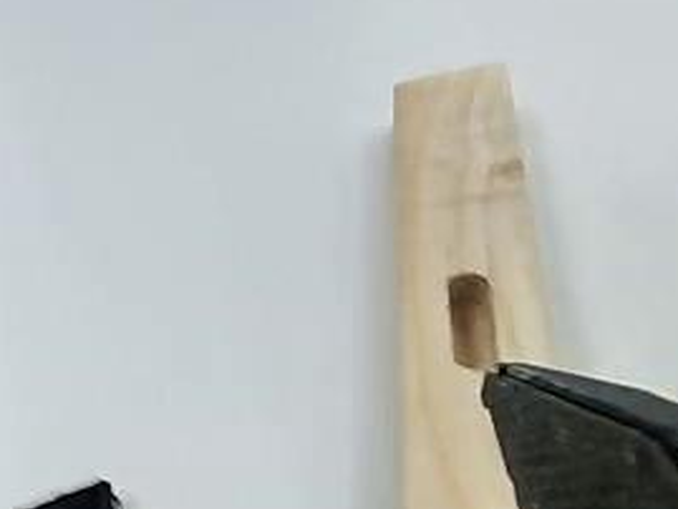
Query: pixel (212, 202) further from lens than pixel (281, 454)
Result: yes
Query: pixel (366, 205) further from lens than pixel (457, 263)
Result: yes
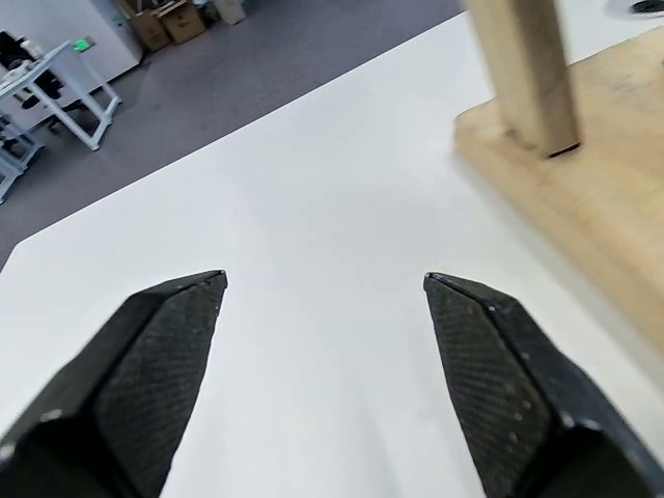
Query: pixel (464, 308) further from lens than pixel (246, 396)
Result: no
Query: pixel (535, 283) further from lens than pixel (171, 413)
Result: yes
